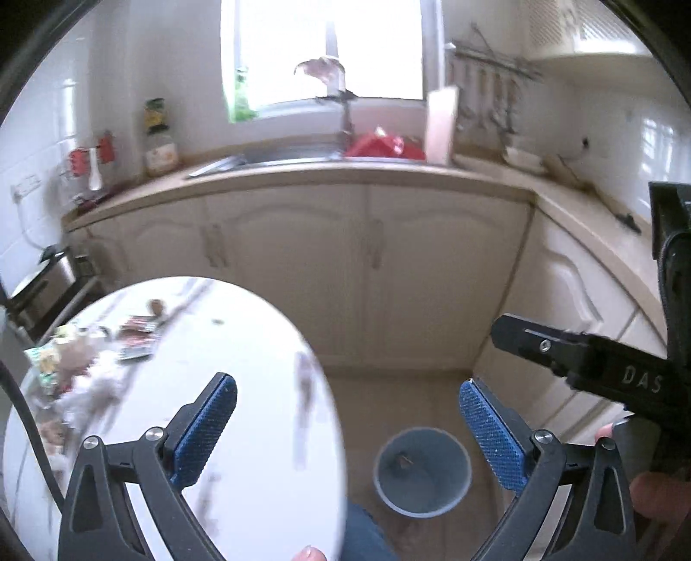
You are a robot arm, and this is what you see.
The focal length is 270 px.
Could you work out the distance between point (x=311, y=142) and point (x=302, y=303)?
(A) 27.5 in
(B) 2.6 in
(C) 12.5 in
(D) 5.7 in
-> (A) 27.5 in
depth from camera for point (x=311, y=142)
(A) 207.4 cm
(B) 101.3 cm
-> (B) 101.3 cm
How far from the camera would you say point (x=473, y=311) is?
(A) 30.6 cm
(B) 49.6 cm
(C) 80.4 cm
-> (C) 80.4 cm
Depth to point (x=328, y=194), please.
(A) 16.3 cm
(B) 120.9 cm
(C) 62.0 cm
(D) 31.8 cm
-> (C) 62.0 cm
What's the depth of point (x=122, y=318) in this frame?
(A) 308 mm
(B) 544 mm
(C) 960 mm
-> (A) 308 mm
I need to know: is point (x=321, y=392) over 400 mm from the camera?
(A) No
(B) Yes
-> (A) No
